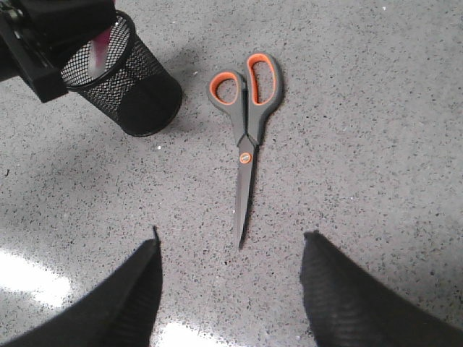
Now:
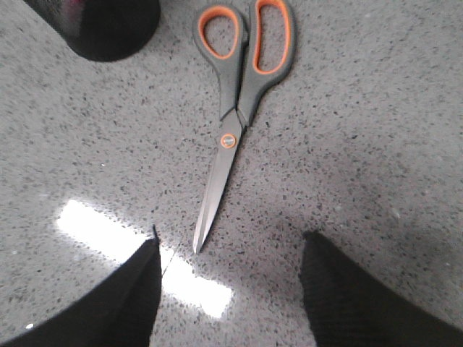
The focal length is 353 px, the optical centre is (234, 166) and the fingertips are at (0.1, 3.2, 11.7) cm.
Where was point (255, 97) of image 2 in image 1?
[258, 121]
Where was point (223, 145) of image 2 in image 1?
[241, 162]
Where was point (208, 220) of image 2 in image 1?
[241, 219]
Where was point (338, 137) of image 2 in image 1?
[331, 133]
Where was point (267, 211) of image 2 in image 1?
[288, 203]
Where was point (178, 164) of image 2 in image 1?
[213, 187]
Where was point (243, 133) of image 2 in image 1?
[256, 151]
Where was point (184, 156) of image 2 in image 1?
[217, 180]
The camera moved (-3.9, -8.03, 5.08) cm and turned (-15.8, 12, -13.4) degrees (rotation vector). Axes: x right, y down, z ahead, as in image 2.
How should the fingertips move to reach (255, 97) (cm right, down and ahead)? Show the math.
In image 1: (258, 121)
Lens distortion: small
With the camera's turn undone = (258, 121) rotated by (15.8, -12, 13.4) degrees = (206, 14)
Parallax in y = 14 − 97 = -83 px
Pixels from centre = 14 − 166 = -152 px
Depth = (focal length × move down − pixels from centre × move ahead) / parallax = (353 × (-8.03) − (-152) × 5.08) / (-83) = (-2834.59 − (-772.16)) / (-83) = -2062.43 / (-83) = 24.8 cm
Right of the camera = (x − centre x) × depth / focal length = (255 − 234) × 24.8 / 353 = 1.5 cm
Down from the camera = (y − centre y) × depth / focal length = (97 − 166) × 24.8 / 353 = -4.8 cm
Offset = (right, down, depth) − fingertips = (1.5, -4.8, 24.8) − (0.1, 3.2, 11.7) = (1.4, -8.0, 13.1) cm
Between the fingers? no
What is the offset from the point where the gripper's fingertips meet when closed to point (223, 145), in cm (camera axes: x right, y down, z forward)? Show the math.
In image 1: (241, 162)
Lens distortion: small
With the camera's turn undone = (241, 162) rotated by (15.8, -12, 13.4) degrees = (178, 54)
Parallax in y = 54 − 145 = -91 px
Pixels from centre = 54 − 166 = -112 px
Depth = (focal length × move down − pixels from centre × move ahead) / parallax = (353 × (-8.03) − (-112) × 5.08) / (-91) = (-2834.59 − (-568.96)) / (-91) = -2265.63 / (-91) = 24.9 cm
Right of the camera = (x − centre x) × depth / focal length = (223 − 234) × 24.9 / 353 = -0.8 cm
Down from the camera = (y − centre y) × depth / focal length = (145 − 166) × 24.9 / 353 = -1.5 cm
Offset = (right, down, depth) − fingertips = (-0.8, -1.5, 24.9) − (0.1, 3.2, 11.7) = (-0.9, -4.7, 13.2) cm
Between the fingers? no
